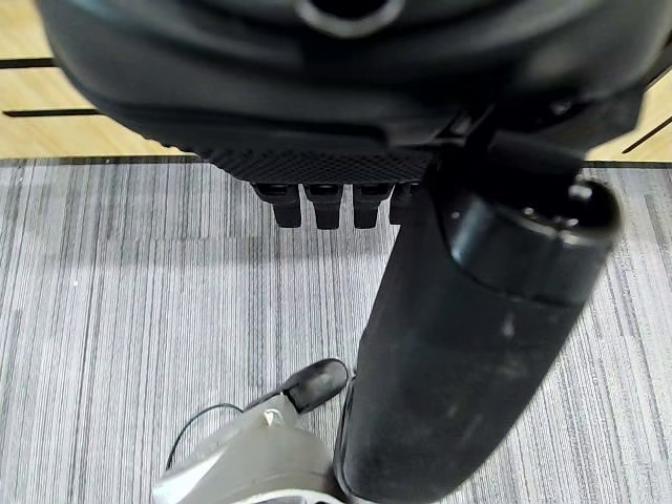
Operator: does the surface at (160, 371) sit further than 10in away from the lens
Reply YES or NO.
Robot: YES.
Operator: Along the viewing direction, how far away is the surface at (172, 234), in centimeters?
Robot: It's about 63.6cm away.
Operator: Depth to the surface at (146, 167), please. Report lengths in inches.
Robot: Roughly 26.1in.
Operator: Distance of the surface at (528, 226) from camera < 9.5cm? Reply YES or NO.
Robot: YES.
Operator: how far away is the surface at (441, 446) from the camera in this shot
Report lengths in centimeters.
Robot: Roughly 7.4cm from the viewpoint.
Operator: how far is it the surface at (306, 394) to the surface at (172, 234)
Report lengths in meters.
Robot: ~0.407m
